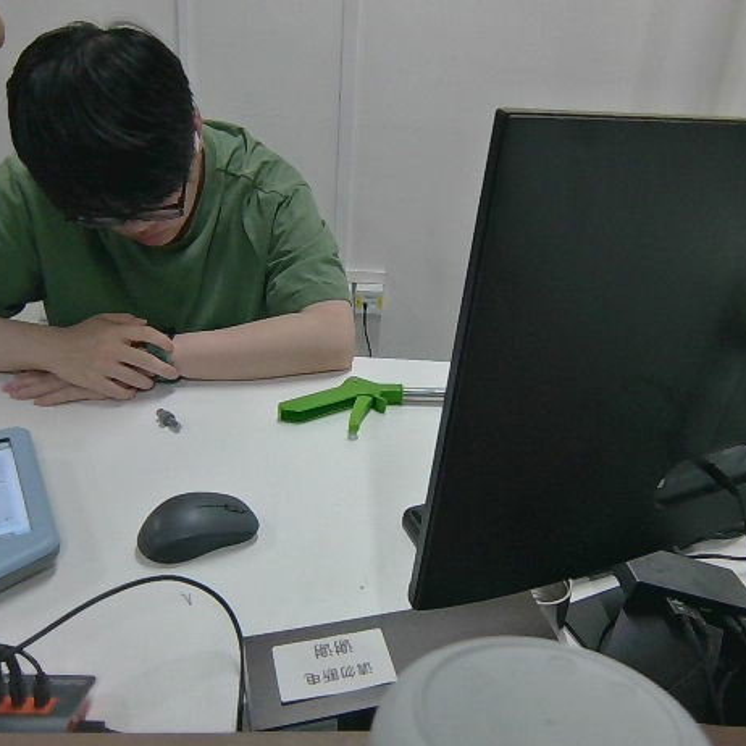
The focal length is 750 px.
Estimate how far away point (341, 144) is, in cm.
211.2
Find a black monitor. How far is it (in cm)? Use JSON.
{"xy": [678, 273], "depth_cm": 41.6}
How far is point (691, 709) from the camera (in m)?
0.560
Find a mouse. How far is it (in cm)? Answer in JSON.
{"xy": [191, 525], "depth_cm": 69.1}
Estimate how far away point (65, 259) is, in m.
1.008
